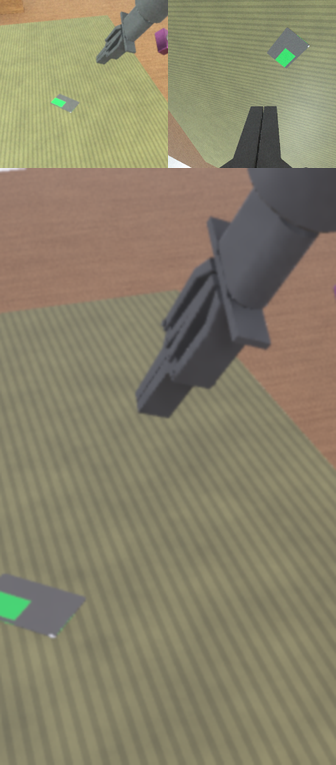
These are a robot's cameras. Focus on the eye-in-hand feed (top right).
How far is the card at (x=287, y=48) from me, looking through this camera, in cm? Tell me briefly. The card at (x=287, y=48) has a depth from the camera of 35.9 cm.
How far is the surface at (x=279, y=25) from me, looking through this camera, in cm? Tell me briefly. The surface at (x=279, y=25) has a depth from the camera of 33.3 cm.
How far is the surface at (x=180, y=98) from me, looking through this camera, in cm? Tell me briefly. The surface at (x=180, y=98) has a depth from the camera of 82.0 cm.
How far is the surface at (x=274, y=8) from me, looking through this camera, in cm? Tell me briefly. The surface at (x=274, y=8) has a depth from the camera of 31.4 cm.
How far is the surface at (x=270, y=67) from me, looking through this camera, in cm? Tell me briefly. The surface at (x=270, y=67) has a depth from the camera of 42.3 cm.
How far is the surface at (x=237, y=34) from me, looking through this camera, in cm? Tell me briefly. The surface at (x=237, y=34) has a depth from the camera of 40.8 cm.
